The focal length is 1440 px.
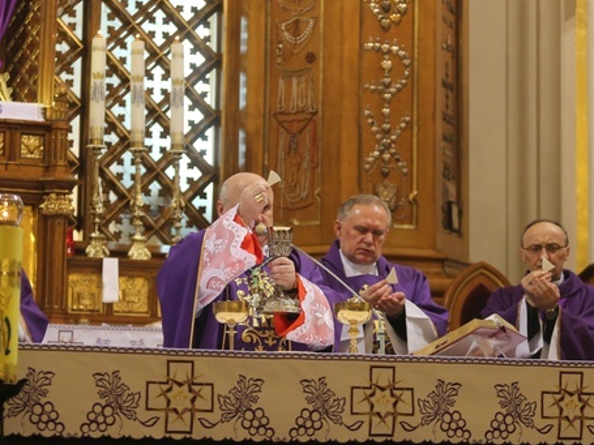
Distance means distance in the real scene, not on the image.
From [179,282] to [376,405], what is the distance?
1344 millimetres

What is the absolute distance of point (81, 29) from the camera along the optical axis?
903cm

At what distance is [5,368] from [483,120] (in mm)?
6381

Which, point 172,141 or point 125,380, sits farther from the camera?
point 172,141

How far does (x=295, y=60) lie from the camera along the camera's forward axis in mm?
8515

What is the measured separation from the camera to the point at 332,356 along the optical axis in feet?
12.0

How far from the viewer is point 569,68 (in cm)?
915

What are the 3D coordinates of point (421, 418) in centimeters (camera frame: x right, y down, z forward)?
(32, 50, 367)

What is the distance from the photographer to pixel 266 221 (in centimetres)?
503

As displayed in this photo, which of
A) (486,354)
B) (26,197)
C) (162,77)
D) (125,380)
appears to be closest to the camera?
(125,380)

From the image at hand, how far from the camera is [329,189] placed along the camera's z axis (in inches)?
326

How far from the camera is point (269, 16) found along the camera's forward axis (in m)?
8.67

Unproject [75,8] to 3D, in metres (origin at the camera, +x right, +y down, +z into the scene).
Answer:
(-1.38, -1.34, 9.07)

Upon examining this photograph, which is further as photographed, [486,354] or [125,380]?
[486,354]

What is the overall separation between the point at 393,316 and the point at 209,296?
670 millimetres

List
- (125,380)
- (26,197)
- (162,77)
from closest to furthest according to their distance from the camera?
(125,380) → (26,197) → (162,77)

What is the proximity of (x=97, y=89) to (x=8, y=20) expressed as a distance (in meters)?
0.73

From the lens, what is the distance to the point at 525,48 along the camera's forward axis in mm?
9408

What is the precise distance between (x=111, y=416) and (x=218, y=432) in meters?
0.26

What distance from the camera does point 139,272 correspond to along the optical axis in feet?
25.8

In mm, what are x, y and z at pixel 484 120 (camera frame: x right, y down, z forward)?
(1224, -663, 9332)

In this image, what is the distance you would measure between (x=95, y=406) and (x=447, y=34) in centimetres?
557

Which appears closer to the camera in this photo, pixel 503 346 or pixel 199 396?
pixel 199 396
